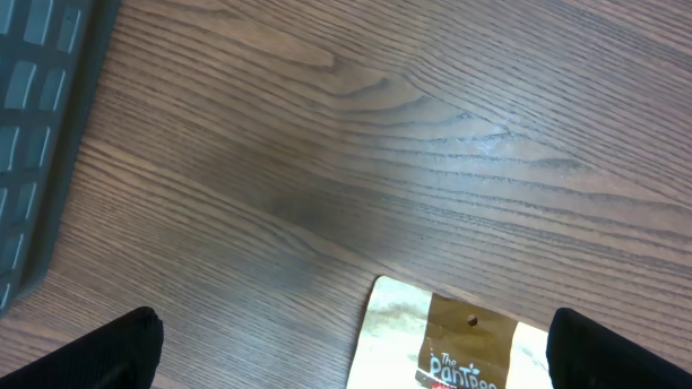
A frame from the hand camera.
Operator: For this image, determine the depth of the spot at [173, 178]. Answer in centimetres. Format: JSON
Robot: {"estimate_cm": 27.5}
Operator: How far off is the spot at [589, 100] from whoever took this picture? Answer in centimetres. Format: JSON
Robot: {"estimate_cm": 25.1}
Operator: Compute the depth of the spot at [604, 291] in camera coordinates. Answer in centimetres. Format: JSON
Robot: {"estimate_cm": 26.7}
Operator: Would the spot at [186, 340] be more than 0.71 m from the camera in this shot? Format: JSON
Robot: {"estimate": false}
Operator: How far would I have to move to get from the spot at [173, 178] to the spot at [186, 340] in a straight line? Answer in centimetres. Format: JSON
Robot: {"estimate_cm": 13.0}
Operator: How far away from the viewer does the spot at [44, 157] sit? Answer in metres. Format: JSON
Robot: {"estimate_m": 0.234}
